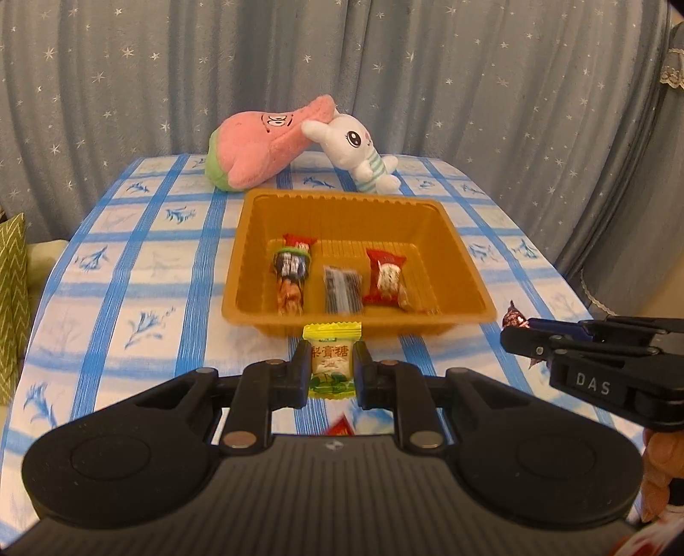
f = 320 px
<question>Need depth of the blue checked cloth at (141, 274) from the camera. Tell me briefly.</question>
<answer>Maybe 36.5 centimetres.</answer>
<question>Find the depth of the dark bar at (292, 274). Answer in a sentence.</question>
<answer>It's 36.1 centimetres away.</answer>
<question>Looking at this photo, what's the depth of the yellow-green candy at (332, 364)? Tell me briefly.</question>
<answer>Estimated at 13.9 centimetres.</answer>
<question>Is it the case that the red wrapper at (341, 428) lies farther from the camera than the white rabbit plush at (364, 154)? Write 1 for yes and 0 for no.</question>
<answer>0</answer>
<question>What is the distance between the camera and the black packet at (342, 288)? Tell me briefly.</question>
<answer>Roughly 36.0 centimetres.</answer>
<question>Depth reading at the orange plastic tray at (464, 252)? Tell me briefly.</question>
<answer>Approximately 37.0 centimetres.</answer>
<question>Compute the norm of the vector from the red packet at (386, 278) to the white rabbit plush at (364, 154). Tell me briefly.</question>
<answer>Around 24.8 centimetres.</answer>
